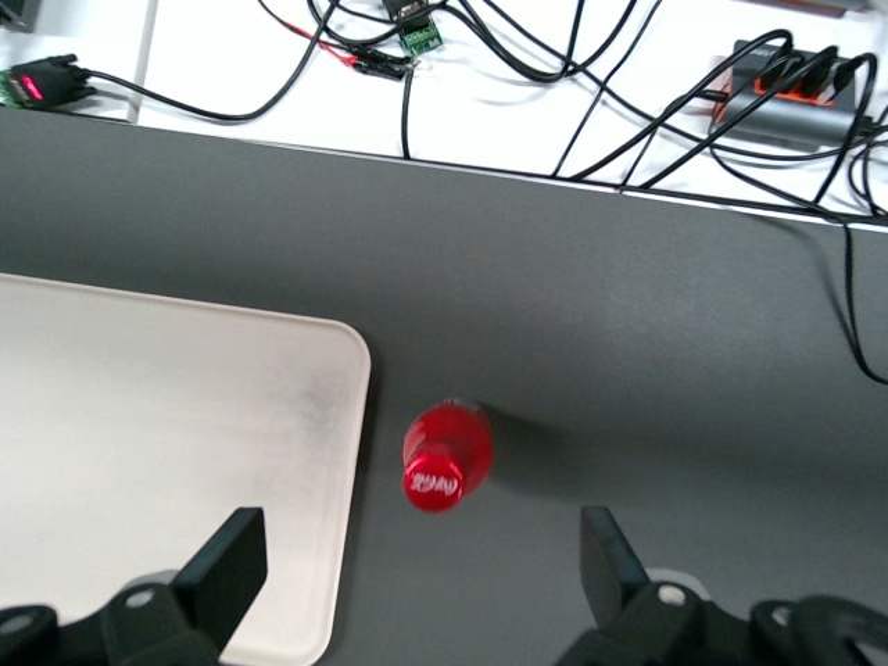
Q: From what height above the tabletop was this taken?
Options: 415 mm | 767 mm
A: 415 mm
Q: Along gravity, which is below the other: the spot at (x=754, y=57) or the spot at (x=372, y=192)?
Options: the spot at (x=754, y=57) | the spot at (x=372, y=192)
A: the spot at (x=372, y=192)
